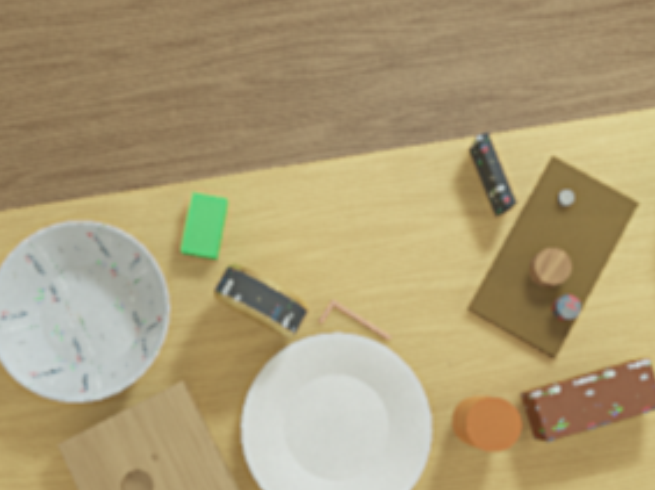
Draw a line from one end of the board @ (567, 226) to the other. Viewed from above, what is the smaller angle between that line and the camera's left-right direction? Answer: 60 deg
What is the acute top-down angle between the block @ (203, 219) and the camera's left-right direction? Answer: 80 deg
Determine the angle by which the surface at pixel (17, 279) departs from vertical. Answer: 36 deg
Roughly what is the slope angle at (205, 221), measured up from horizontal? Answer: 0 deg
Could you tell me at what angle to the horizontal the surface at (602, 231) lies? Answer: 0 deg
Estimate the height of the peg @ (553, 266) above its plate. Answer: 2.1 centimetres
